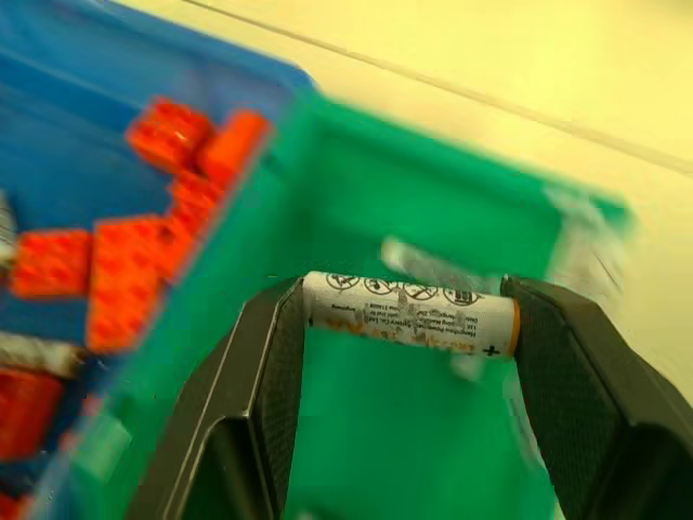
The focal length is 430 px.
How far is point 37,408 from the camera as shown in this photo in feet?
0.537

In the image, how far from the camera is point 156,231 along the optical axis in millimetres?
192

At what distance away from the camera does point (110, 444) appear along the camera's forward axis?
0.362 ft

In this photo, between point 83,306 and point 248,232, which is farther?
point 83,306

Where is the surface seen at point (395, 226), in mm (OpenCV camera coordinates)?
(23, -14, 183)

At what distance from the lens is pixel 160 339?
0.394ft

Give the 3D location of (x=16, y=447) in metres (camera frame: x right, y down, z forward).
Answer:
(-0.121, 0.071, 0.158)

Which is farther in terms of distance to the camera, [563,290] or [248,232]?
[248,232]

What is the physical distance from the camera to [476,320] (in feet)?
0.295

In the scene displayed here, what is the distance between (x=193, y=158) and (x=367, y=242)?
0.094 metres

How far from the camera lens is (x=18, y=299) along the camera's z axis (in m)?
0.190

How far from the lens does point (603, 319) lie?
0.228ft

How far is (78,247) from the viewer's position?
19.1cm

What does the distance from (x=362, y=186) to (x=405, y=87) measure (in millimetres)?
125

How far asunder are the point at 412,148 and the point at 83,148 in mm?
178

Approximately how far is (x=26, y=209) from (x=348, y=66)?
0.196 m

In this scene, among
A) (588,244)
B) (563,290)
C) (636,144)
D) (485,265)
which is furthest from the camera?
(636,144)
